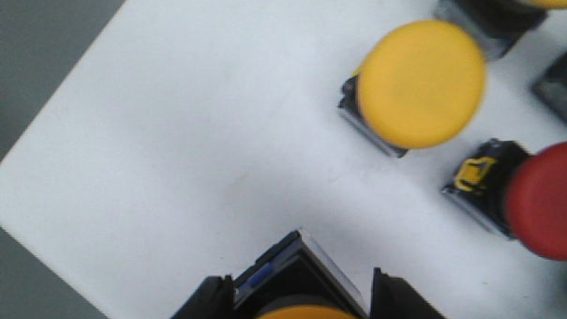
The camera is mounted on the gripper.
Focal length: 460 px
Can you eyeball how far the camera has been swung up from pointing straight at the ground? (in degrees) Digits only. 4
